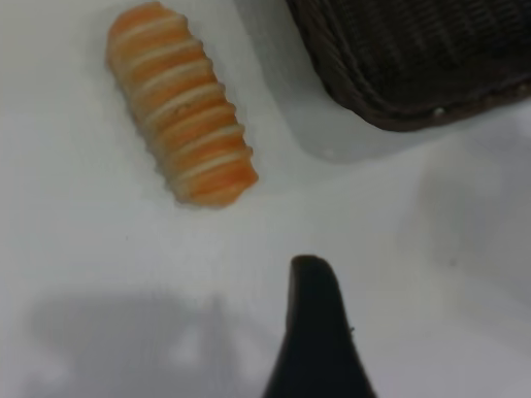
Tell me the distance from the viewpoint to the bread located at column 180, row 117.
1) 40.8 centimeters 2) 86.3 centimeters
1)
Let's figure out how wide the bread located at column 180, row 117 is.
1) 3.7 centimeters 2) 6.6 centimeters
2)
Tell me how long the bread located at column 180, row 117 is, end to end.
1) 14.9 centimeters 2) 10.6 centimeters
1)
